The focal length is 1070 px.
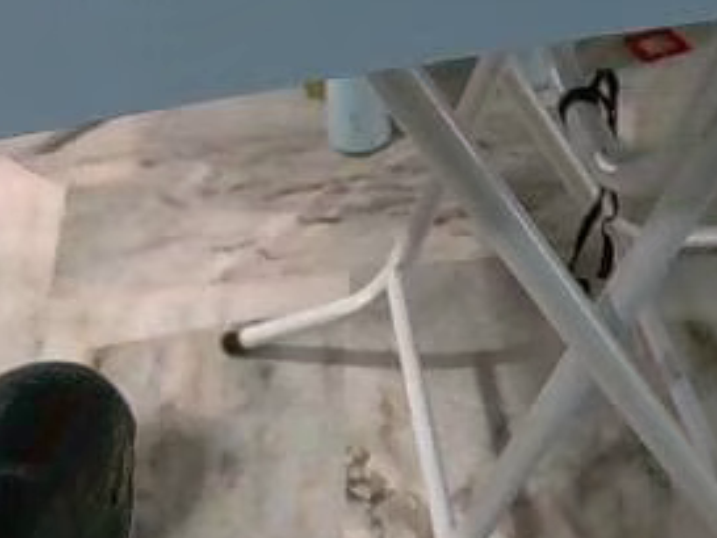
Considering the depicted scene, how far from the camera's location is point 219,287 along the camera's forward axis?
1.265 metres

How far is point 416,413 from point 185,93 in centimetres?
65.2

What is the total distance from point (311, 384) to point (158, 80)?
88.0 centimetres

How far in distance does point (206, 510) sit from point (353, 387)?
20.3 centimetres

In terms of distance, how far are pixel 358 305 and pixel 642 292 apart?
48.0cm

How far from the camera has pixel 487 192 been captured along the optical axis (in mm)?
525

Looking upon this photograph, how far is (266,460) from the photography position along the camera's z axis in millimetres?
1048

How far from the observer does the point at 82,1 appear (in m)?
0.241

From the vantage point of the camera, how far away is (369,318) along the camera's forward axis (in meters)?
1.186

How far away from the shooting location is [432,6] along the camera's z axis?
0.247 meters

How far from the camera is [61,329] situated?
124.6 cm

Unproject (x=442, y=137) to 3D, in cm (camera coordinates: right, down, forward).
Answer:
(4.0, -6.0, 50.3)

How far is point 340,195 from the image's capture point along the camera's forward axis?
1.369 m

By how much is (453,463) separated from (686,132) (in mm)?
519

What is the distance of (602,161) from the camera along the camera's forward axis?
2.184 feet

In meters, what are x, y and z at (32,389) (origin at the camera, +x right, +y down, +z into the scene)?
(-0.028, 0.010, 0.092)

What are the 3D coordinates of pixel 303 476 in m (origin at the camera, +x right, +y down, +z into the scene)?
(-0.053, 0.203, 1.026)

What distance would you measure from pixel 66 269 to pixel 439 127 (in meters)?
0.924
